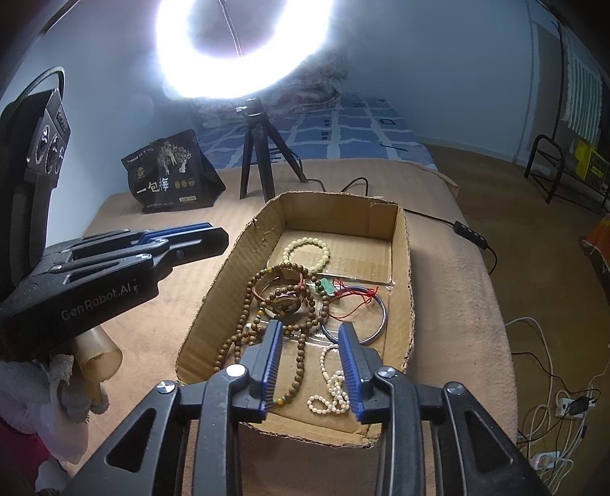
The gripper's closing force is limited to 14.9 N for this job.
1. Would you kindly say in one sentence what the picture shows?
The picture shows robot-style grippers around an open box of beaded bracelets and necklaces in a bright bedroom.
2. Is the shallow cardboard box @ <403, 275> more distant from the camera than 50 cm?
nope
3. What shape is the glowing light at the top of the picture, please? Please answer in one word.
Ring
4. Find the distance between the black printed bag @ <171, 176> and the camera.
40.6 cm
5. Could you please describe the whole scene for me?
An open cardboard box holding beaded jewellery sits on a surface covered with a tan cloth, with dark gripper jaws reaching in from the bottom of the view. Behind it are a lit ring light on a tripod, a black printed bag and a bed with blue patterned bedding. More gripper parts are at the left, and cables lie on the floor at the right.
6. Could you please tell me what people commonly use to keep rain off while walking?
An umbrella or a raincoat
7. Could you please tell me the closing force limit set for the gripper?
The closing force limit is 14.9 N.
